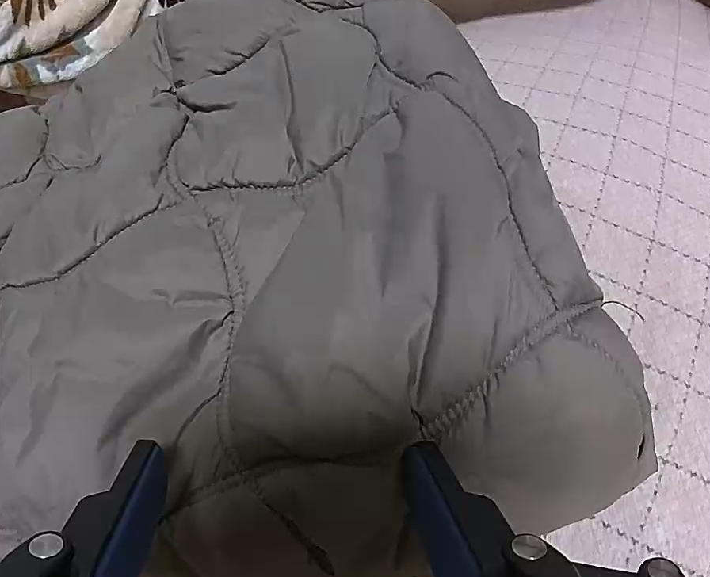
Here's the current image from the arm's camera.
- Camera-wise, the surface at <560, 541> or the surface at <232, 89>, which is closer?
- the surface at <560, 541>
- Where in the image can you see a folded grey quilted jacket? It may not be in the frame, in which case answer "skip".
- <212, 268>
